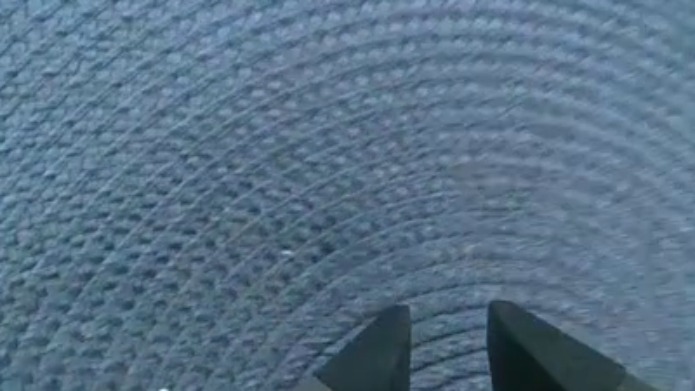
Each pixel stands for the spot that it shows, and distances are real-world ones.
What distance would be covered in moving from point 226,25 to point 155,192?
39 millimetres

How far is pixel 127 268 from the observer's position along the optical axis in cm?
12.1

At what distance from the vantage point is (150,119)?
125mm

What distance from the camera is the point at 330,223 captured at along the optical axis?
12.4cm

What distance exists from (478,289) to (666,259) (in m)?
0.046

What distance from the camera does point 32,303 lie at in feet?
0.393

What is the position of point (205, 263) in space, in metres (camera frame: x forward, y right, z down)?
(0.123, -0.030, 0.015)

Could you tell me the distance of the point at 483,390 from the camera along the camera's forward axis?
123mm

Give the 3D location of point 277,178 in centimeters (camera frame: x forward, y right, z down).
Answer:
(12.5, -1.5, -0.4)

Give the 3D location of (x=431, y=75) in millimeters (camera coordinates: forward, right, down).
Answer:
(129, 19, -27)

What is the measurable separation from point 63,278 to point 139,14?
2.28 inches

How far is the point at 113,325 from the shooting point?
0.120 meters

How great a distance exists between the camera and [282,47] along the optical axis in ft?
0.419

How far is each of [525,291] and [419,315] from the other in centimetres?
2.5

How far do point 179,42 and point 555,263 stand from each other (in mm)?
97

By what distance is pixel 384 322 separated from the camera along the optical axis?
0.090 m

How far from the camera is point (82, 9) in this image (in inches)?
4.93

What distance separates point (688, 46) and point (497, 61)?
0.160 ft
